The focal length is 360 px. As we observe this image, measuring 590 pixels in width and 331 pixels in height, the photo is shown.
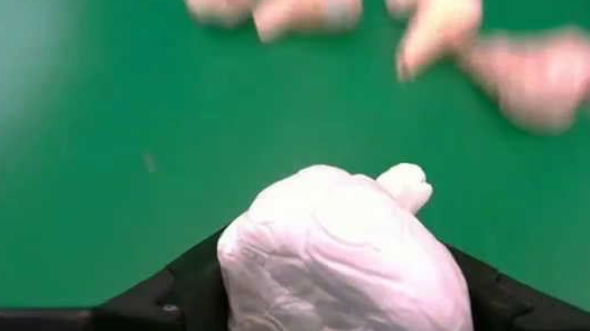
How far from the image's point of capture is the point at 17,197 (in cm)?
15.4

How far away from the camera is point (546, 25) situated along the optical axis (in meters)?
0.275

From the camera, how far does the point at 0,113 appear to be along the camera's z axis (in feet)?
0.587

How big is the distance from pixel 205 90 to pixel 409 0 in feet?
0.475

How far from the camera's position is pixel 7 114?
17.9 cm

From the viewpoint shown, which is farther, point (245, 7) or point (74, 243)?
point (245, 7)

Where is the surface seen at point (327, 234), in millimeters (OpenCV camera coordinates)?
(6, 14, 74)

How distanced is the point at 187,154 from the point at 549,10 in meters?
0.291

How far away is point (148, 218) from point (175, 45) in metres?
0.117

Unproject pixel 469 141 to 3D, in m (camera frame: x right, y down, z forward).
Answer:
(0.095, -0.013, 0.201)

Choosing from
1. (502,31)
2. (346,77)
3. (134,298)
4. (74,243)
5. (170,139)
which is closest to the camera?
(134,298)

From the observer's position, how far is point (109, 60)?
0.208 metres

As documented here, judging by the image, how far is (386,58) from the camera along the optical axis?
0.767 ft

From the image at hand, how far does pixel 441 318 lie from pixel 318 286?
2.3 centimetres

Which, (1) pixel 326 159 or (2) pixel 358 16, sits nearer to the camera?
(1) pixel 326 159

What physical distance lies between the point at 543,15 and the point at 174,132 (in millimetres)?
282

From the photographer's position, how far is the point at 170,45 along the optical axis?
0.220m

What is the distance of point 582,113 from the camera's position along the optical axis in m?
0.224

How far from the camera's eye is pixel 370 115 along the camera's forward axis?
20.5 centimetres

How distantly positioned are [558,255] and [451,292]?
133 millimetres

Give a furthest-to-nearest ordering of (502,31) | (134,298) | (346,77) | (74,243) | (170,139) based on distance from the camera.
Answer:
(502,31), (346,77), (170,139), (74,243), (134,298)

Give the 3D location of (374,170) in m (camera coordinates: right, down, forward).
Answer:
(0.039, 0.003, 0.184)

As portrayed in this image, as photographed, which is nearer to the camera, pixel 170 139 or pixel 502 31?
pixel 170 139
